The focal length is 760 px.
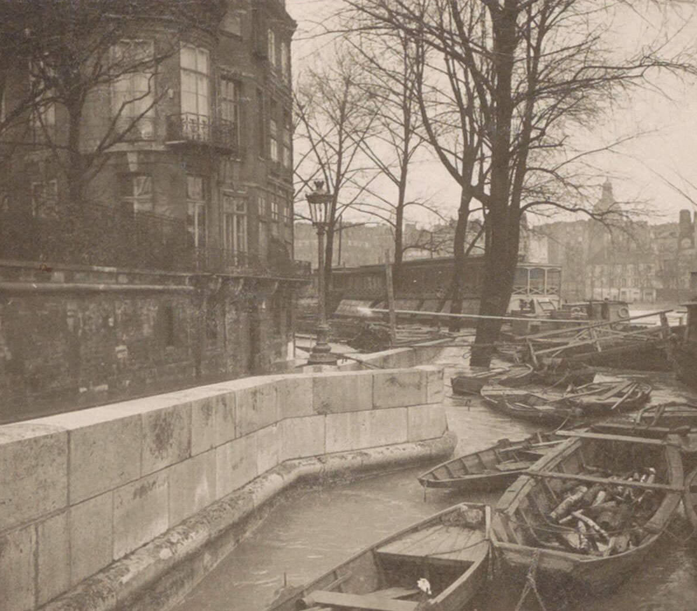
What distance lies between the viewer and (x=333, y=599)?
547cm

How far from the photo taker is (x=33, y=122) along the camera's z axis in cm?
2133

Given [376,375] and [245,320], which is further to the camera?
[245,320]

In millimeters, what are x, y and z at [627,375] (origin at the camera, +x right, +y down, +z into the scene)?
(9197, 2307, 25250)

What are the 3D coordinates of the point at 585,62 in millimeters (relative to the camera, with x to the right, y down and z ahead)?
(5126, -5266, 16578)

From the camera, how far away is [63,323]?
1616 cm

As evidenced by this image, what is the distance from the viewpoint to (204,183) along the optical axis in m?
24.2

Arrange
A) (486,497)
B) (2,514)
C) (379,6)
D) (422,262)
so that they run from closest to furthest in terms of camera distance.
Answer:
(2,514) < (486,497) < (379,6) < (422,262)

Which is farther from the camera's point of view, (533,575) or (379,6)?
(379,6)

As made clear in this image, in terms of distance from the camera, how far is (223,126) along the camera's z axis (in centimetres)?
2419

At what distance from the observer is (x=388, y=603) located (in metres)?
5.50

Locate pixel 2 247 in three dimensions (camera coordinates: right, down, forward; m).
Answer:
(-7.31, -1.23, 16.14)

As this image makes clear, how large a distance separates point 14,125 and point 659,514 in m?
15.4

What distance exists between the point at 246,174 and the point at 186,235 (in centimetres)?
390

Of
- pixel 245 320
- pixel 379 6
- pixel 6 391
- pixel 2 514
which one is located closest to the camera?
pixel 2 514

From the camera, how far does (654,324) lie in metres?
29.8

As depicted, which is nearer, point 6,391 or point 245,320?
point 6,391

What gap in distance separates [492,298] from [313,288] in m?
38.0

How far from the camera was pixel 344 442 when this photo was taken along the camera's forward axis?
1016 centimetres

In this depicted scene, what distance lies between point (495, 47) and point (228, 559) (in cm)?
1334

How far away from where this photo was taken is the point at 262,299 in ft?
85.1

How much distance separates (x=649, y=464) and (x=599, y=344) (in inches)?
596

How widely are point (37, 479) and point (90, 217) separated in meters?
15.0
